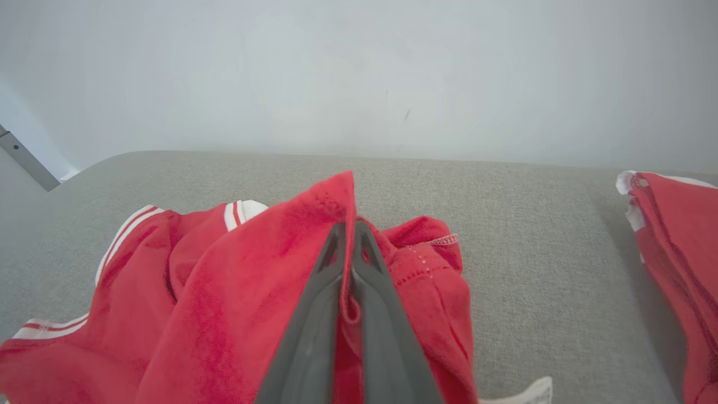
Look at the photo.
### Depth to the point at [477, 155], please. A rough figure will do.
about 47 centimeters

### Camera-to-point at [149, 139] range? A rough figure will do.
about 66 centimeters

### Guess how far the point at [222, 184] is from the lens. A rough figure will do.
about 36 centimeters

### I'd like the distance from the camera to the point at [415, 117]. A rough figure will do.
about 46 centimeters

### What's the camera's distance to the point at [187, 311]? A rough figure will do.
about 14 centimeters

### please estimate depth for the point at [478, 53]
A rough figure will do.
about 38 centimeters

